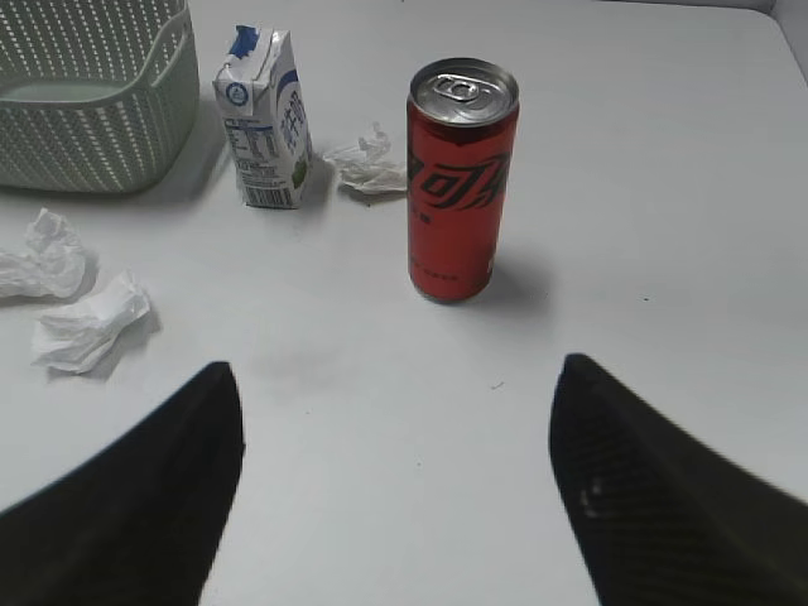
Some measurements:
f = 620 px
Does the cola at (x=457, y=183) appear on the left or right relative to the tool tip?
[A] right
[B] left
[A] right

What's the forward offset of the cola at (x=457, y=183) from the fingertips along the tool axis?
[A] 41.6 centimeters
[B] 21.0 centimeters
[B] 21.0 centimeters

